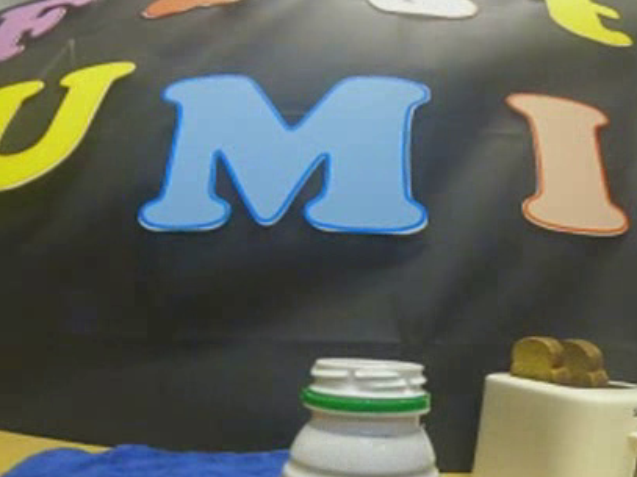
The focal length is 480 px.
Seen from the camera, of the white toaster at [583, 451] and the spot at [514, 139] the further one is the spot at [514, 139].
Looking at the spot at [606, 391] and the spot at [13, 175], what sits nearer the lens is the spot at [606, 391].
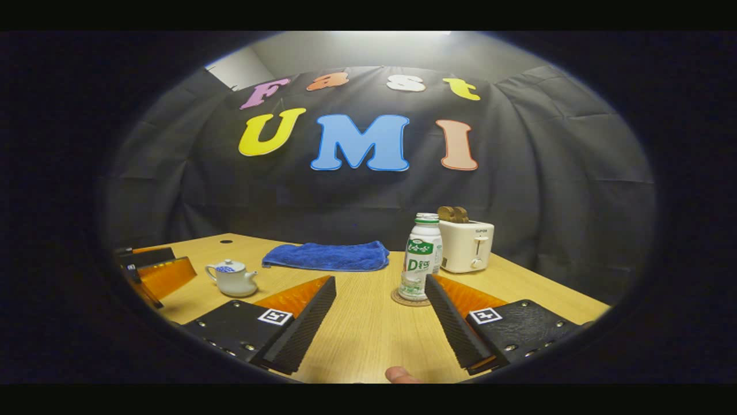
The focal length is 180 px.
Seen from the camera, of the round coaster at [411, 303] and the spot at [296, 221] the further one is the spot at [296, 221].
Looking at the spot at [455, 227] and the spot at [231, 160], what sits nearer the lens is the spot at [455, 227].
